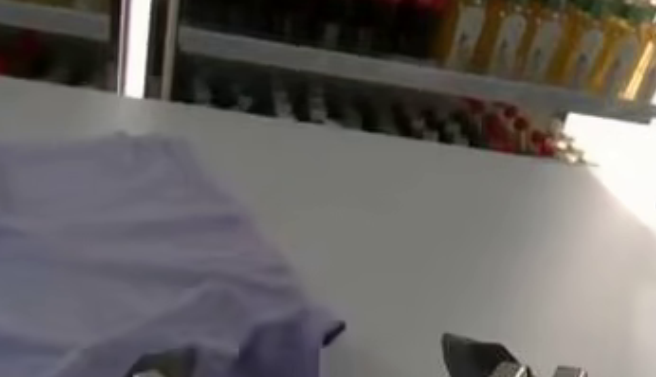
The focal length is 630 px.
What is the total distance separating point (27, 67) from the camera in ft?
3.595

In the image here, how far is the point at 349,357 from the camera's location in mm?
300

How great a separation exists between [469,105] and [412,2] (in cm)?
37.3

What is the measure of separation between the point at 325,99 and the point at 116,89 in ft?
1.506

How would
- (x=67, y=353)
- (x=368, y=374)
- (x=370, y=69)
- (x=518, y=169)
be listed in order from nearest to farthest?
(x=67, y=353) → (x=368, y=374) → (x=518, y=169) → (x=370, y=69)

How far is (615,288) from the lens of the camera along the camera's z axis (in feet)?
1.360

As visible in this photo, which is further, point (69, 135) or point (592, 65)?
point (592, 65)

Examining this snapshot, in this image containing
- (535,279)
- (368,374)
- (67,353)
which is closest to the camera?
(67,353)

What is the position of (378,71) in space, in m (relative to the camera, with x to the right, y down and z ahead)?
(0.085, -0.199, 1.090)

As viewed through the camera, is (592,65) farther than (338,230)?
Yes

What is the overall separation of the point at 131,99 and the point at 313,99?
0.742 metres

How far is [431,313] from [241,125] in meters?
0.249

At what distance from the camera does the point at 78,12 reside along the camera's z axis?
980 mm

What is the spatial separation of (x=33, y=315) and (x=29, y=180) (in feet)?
0.405

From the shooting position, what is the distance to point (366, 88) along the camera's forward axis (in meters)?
1.378

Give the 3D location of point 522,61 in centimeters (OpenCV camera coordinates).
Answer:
(34.4, -22.4, 114.0)

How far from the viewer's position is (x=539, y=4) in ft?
3.621

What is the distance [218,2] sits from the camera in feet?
3.409

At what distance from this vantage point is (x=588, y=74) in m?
1.165

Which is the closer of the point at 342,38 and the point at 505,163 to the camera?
the point at 505,163

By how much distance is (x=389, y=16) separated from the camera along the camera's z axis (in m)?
1.076

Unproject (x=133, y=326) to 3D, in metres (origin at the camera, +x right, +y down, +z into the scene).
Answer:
(-0.089, 0.063, 0.282)

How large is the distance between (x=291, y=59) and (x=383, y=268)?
739mm
